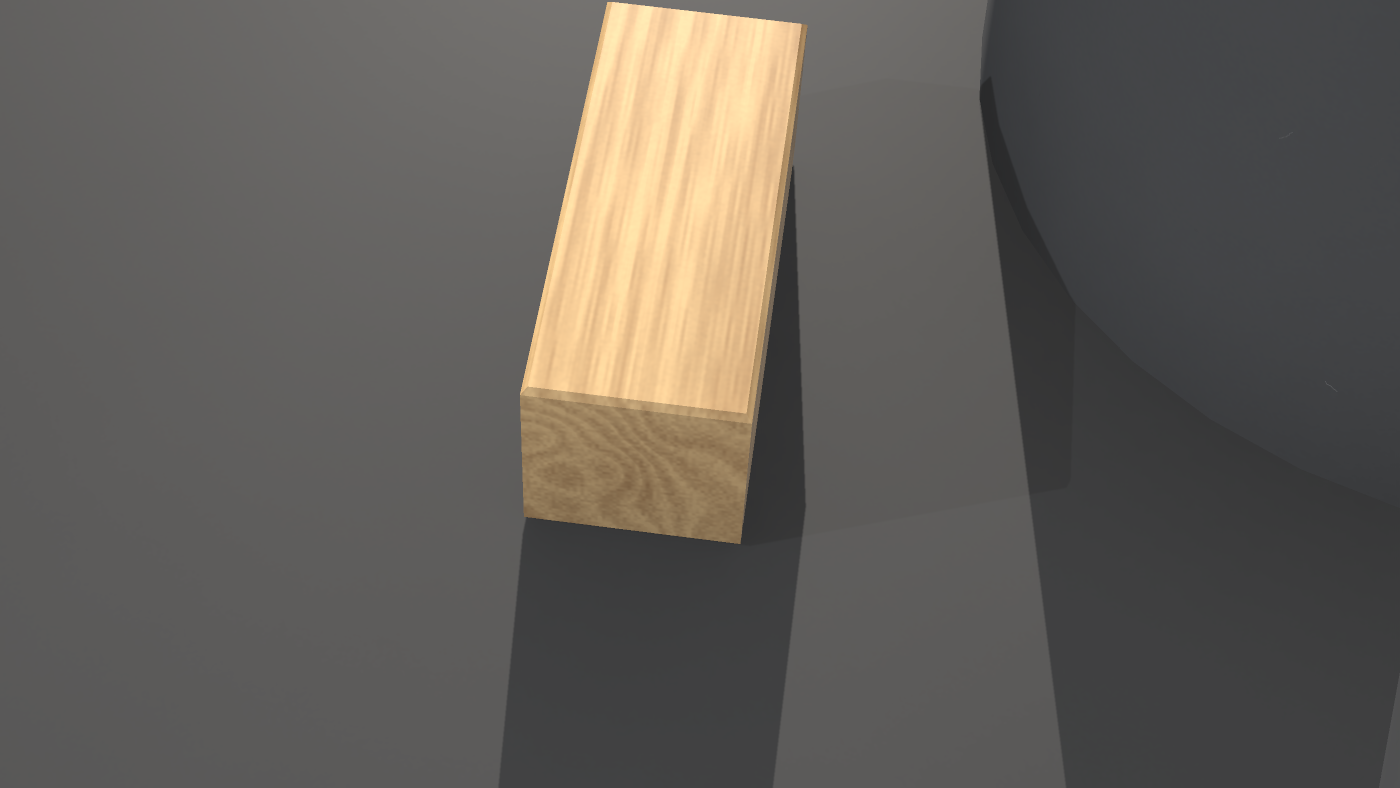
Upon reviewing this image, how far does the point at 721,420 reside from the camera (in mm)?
286

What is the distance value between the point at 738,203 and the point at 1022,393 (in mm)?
51

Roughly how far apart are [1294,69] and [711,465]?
87 mm

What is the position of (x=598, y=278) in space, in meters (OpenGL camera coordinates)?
(-0.013, 0.015, -0.298)

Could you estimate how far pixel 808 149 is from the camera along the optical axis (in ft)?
1.162

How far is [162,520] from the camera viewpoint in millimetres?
306

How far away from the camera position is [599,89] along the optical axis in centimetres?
32.0

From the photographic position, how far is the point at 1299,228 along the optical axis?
0.289 m

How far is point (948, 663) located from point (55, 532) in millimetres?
120

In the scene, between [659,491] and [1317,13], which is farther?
[659,491]

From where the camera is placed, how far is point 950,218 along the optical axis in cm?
34.6

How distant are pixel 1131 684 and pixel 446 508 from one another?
94 mm

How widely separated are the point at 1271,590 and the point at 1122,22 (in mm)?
78

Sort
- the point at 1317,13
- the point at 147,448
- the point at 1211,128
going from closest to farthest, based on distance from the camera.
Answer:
the point at 1317,13
the point at 1211,128
the point at 147,448

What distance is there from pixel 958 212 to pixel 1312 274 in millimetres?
68

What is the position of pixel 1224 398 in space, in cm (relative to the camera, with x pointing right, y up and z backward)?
(7.3, -0.1, -31.9)

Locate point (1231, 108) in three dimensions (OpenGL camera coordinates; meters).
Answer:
(0.066, 0.036, -0.285)

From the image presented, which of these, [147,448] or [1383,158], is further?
[147,448]

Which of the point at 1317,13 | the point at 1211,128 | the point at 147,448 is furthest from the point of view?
the point at 147,448

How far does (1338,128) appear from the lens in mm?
274

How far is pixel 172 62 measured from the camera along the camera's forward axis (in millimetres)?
360

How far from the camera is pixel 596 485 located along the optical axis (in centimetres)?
30.0
